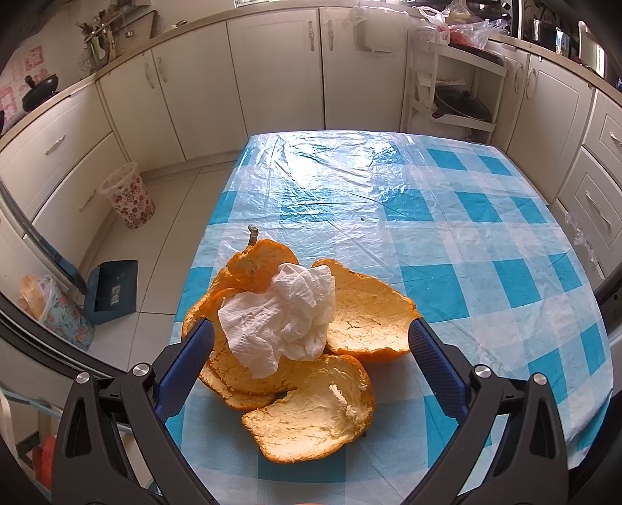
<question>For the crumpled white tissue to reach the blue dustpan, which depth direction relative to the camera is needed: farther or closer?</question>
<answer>farther</answer>
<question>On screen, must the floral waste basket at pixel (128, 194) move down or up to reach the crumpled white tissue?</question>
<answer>down</answer>
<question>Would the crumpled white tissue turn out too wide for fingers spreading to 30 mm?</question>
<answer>Yes</answer>
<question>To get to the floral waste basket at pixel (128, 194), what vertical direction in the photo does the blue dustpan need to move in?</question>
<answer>up</answer>
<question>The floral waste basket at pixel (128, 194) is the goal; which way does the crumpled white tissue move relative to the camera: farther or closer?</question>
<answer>farther</answer>
